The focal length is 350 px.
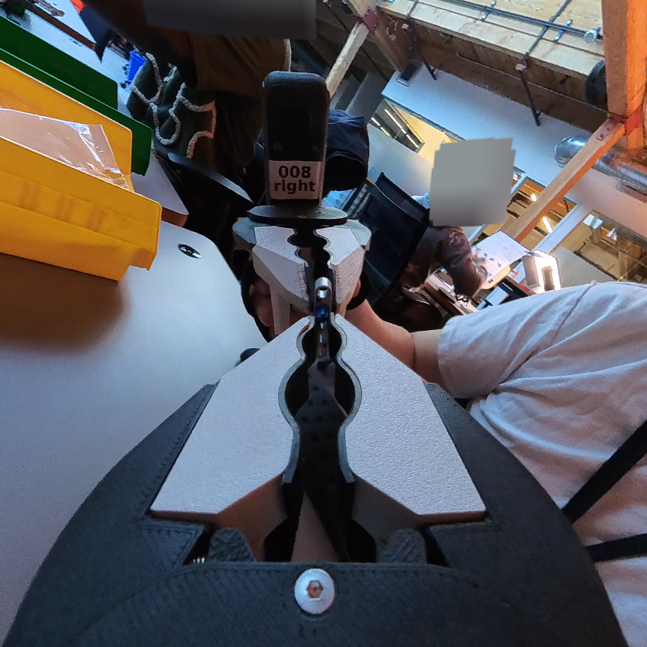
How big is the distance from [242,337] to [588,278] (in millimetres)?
5810

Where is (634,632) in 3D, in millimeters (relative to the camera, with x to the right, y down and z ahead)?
(233, 232, 240)

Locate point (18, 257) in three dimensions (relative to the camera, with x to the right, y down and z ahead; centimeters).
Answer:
(-27.5, -5.8, 32.1)

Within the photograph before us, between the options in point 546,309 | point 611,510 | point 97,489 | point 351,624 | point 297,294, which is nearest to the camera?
point 351,624

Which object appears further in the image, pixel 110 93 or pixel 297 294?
pixel 110 93

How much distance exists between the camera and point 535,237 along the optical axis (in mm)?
4988

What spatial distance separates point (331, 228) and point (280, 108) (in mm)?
82

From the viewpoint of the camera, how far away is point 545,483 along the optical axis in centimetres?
32.4

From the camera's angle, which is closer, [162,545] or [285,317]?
[162,545]

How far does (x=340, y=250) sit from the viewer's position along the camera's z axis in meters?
0.195

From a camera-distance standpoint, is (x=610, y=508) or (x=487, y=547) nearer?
(x=487, y=547)

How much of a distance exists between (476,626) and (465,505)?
2.1 cm

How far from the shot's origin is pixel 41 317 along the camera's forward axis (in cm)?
28.4

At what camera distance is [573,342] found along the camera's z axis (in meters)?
0.368

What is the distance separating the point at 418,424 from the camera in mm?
81

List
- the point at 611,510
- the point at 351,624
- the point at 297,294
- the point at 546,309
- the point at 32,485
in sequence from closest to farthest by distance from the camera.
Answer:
the point at 351,624, the point at 297,294, the point at 32,485, the point at 611,510, the point at 546,309

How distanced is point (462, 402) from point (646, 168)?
5135 mm

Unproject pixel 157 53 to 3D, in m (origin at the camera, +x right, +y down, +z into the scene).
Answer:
(-0.346, -0.559, 0.775)

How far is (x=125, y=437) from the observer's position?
0.243m

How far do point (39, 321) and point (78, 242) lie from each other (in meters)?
0.090

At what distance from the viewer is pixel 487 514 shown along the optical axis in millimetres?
61

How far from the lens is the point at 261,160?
1101 millimetres

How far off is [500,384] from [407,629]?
415 millimetres
